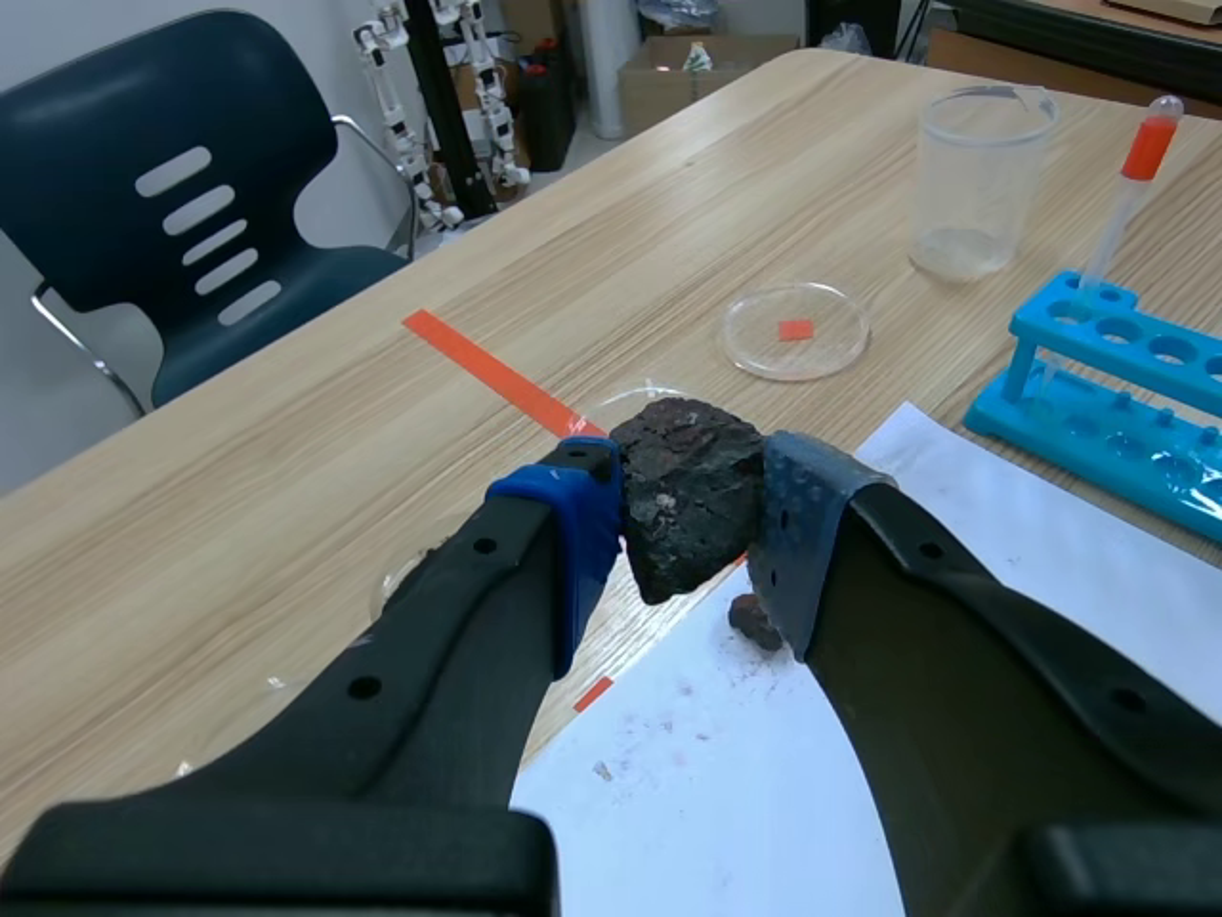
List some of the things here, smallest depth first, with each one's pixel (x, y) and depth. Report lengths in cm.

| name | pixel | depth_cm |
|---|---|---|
| plastic dropper | [1163, 115] | 27.6 |
| white paper sheet | [715, 776] | 29.3 |
| blue test tube rack | [1161, 461] | 34.4 |
| clear petri dish | [264, 702] | 34.6 |
| clear plastic cup | [982, 149] | 41.7 |
| clear petri dish | [606, 413] | 44.5 |
| orange tape strip | [535, 402] | 46.1 |
| clear petri dish | [808, 331] | 46.7 |
| orange tape strip | [799, 329] | 46.9 |
| dark blue chair | [163, 170] | 96.8 |
| cardboard box | [653, 86] | 205.5 |

